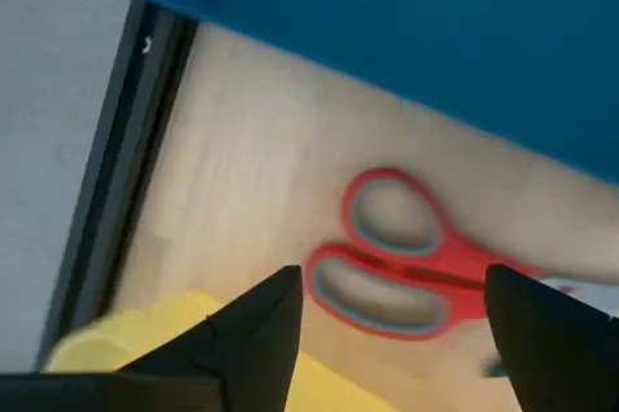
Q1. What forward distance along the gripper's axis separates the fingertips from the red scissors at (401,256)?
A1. approx. 0.075 m

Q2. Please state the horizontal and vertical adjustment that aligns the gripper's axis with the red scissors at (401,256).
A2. right by 0.009 m, down by 0.028 m

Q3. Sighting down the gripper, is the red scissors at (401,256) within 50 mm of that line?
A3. yes

